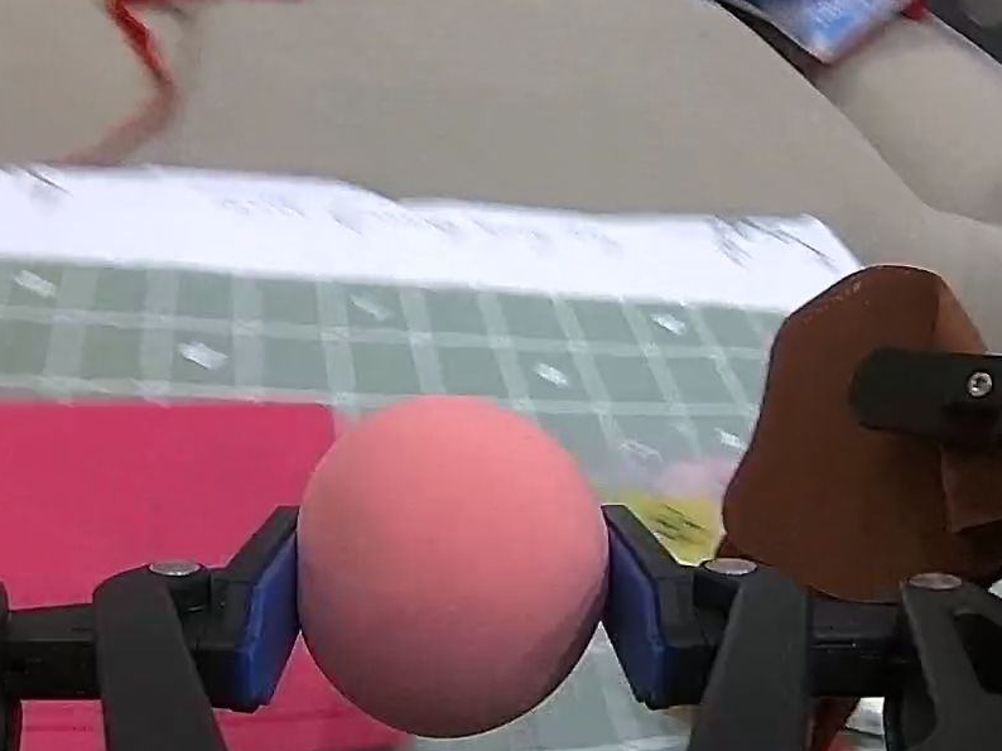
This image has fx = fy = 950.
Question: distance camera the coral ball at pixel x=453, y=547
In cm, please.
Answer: It's 11.2 centimeters away.

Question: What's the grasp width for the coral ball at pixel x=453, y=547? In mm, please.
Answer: Around 40 millimeters across.

